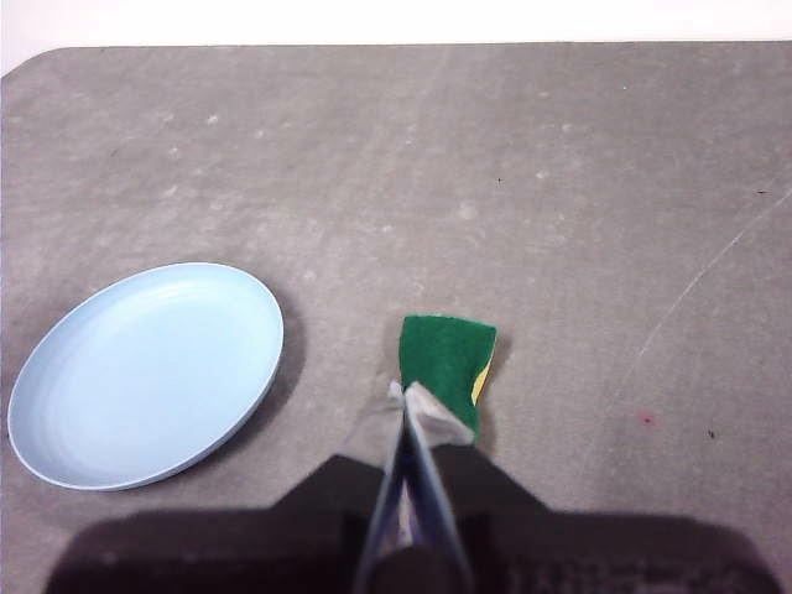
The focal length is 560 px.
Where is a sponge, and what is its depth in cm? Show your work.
Position in the image: (443, 349)
Endpoints: (400, 365), (484, 380)
Apparent span = sqrt((484 - 400)^2 + (380 - 365)^2) = 85 px
True span: about 5.7 cm
Depth = focal length * true span / apparent span = 560 * 5.7 / 85 = 37.6 cm
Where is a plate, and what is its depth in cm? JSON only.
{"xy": [150, 374], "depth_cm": 42.4}
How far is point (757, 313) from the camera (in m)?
0.400
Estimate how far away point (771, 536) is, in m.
0.304
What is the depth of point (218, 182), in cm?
59.4
